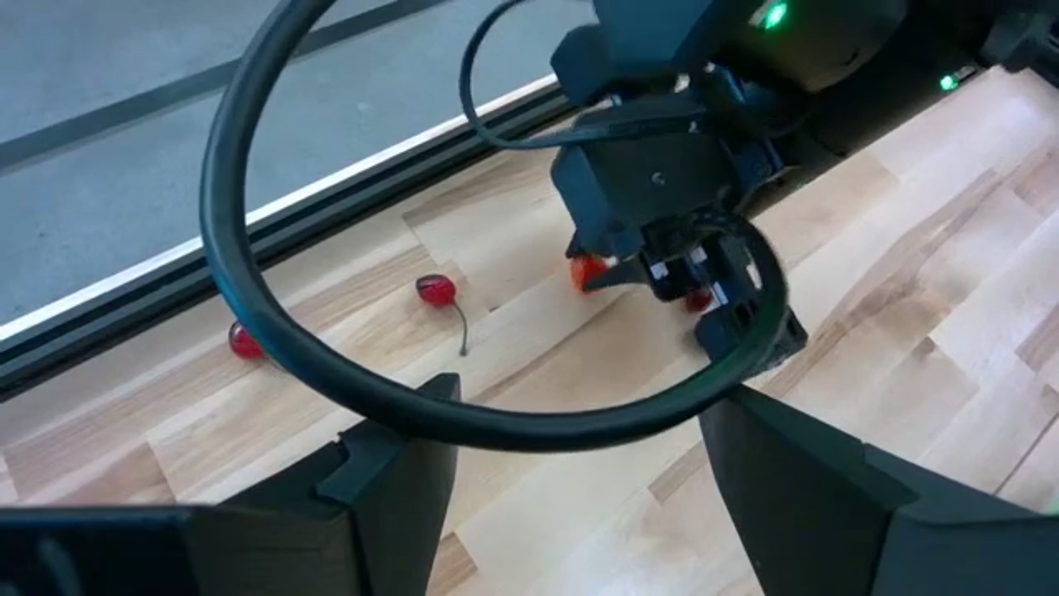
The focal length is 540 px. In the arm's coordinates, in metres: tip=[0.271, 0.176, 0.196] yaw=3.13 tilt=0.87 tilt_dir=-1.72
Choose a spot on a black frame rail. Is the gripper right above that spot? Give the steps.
Black frame rail: at (169, 270)
Spot straight below the gripper: (499, 521)
Error right in the picture: about -0.188 m
Error up in the picture: about 0.124 m
Picture right, in the arm's axes = (cos(yaw), sin(yaw)) = (cos(3.13), sin(3.13)) = (-1.000, 0.012)
Picture up, in the arm's axes = (-sin(yaw), cos(yaw)) = (-0.012, -1.000)
Move = error right * picture right + error up * picture up = -0.188 * (-1.000, 0.012) + 0.124 * (-0.012, -1.000) = (0.187, -0.126) m
New position = tip + move = (0.271, 0.176) + (0.187, -0.126) = (0.458, 0.050) m
Length of the move = sqrt(0.187^2 + (-0.126)^2) = 0.225 m
Lined up (within 0.02 m)? 0.225 >= 0.02, so no
